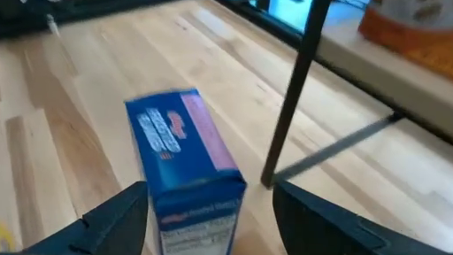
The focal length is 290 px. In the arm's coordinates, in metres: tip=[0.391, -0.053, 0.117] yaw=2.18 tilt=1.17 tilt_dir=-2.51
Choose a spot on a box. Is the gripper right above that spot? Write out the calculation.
Box: at (188, 182)
Going straight down, the gripper lands at: (213, 207)
Gap right in the picture ~ -0.010 m
Gap up in the picture ~ 0.007 m
Picture right, in the arm's axes = (cos(yaw), sin(yaw)) = (cos(2.18), sin(2.18)) = (-0.572, 0.820)
Picture up, in the arm's axes = (-sin(yaw), cos(yaw)) = (-0.820, -0.572)
Move = gap right * picture right + gap up * picture up = -0.010 * (-0.572, 0.820) + 0.007 * (-0.820, -0.572) = (0.000, -0.012) m
New position = tip + move = (0.391, -0.053) + (0.000, -0.012) = (0.391, -0.065) m
Distance to move = sqrt(0.000**2 + (-0.012)**2) = 0.012 m
Lined up (within 0.02 m)? 0.012 < 0.02, so yes
